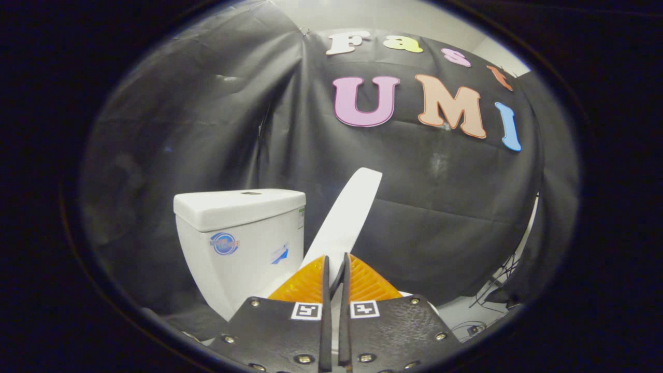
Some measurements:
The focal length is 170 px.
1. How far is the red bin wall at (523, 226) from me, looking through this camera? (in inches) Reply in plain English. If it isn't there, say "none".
none
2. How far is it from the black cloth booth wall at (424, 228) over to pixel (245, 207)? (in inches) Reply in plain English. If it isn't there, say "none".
approx 27.9 inches
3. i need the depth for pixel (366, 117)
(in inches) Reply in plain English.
Somewhere near 30.1 inches.
